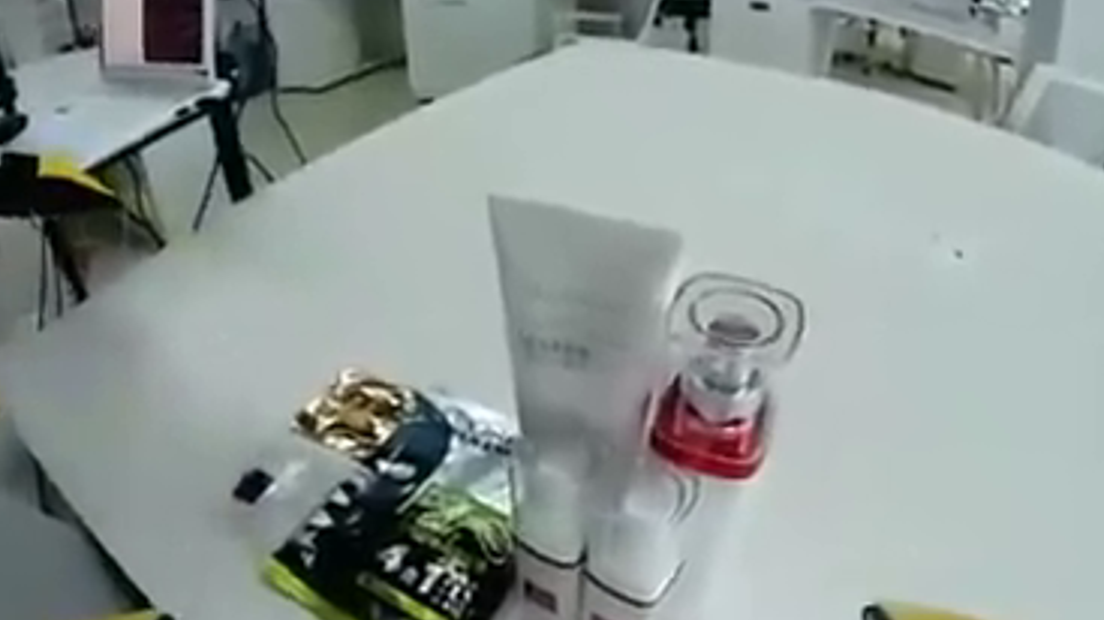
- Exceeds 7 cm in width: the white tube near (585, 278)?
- No.
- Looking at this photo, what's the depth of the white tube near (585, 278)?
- 184 mm.
